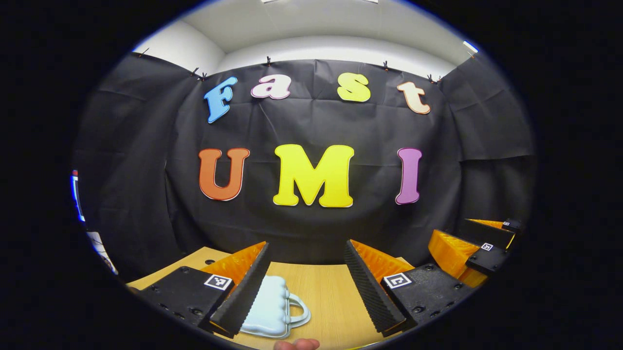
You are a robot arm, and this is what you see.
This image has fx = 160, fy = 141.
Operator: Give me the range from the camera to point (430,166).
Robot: 61.2 centimeters
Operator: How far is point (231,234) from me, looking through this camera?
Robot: 61.3 centimeters
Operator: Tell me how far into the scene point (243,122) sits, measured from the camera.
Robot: 66.6 centimeters
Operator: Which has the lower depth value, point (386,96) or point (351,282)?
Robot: Point (351,282)
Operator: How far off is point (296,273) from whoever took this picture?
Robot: 52.1 centimeters
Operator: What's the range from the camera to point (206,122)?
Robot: 67.6 centimeters
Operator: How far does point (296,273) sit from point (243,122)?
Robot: 82.4 centimeters
